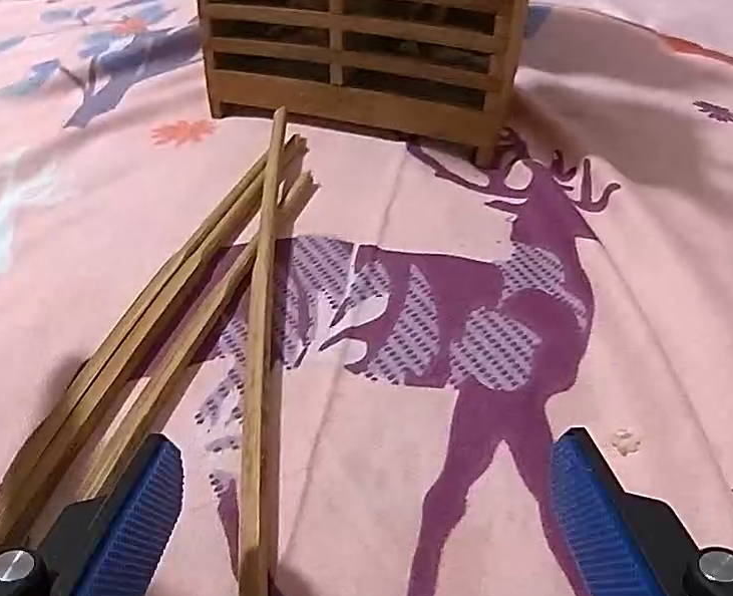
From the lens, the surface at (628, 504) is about 0.09 metres away.
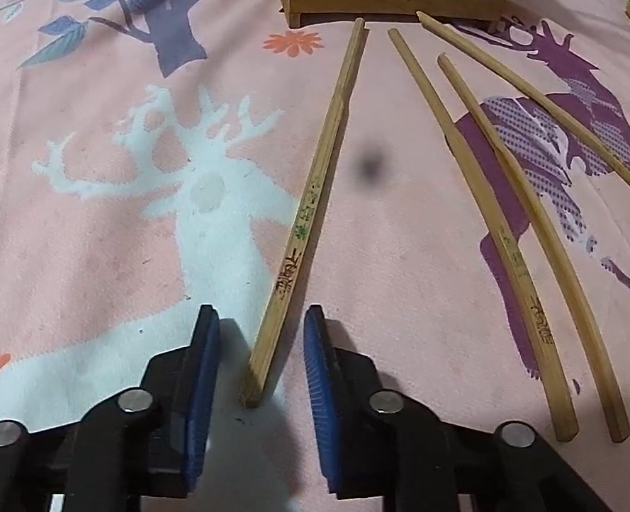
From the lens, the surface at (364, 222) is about 0.15 metres away.
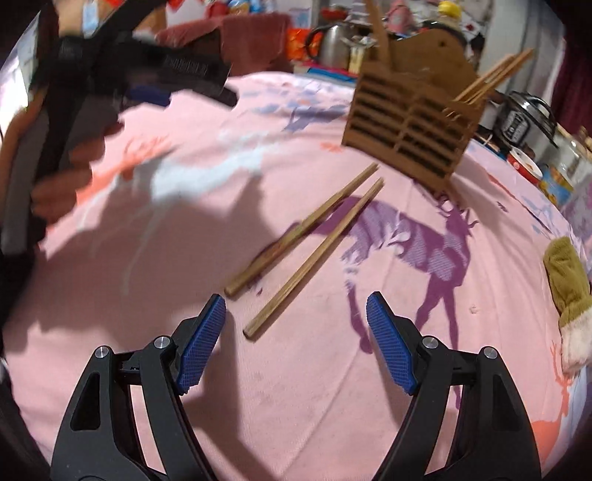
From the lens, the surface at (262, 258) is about 0.15 metres away.
